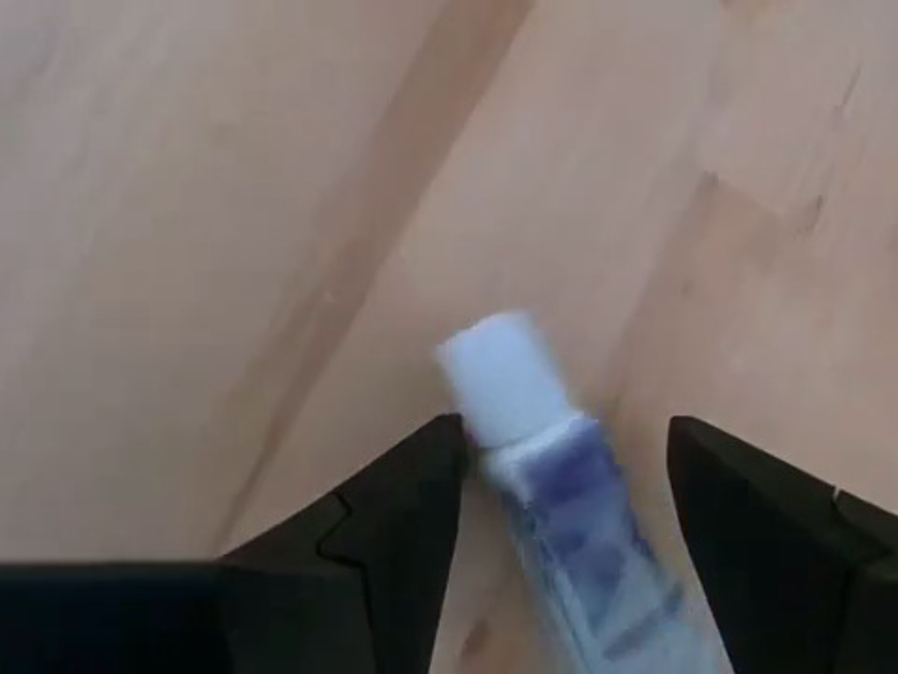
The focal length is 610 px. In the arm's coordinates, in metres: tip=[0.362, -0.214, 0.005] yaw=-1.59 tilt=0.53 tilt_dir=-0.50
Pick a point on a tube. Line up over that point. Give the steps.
Tube: at (556, 506)
Where the gripper would land: (569, 448)
Offset right in the image ≈ -0.005 m
Offset up in the image ≈ -0.009 m
Image right, in the arm's axes = (cos(yaw), sin(yaw)) = (cos(-1.59), sin(-1.59)) = (-0.019, -1.000)
Image up, in the arm's axes = (-sin(yaw), cos(yaw)) = (1.000, -0.019)
Move = offset right · image right + offset up · image up = -0.005 · (-0.019, -1.000) + (-0.009) · (1.000, -0.019) = (-0.009, 0.005) m
Goal = tip + move = (0.362, -0.214) + (-0.009, 0.005) = (0.353, -0.209) m
Length of the move = √((-0.009)² + 0.005²) = 0.010 m
Already lined up (within 0.02 m)? 0.010 < 0.02, so yes
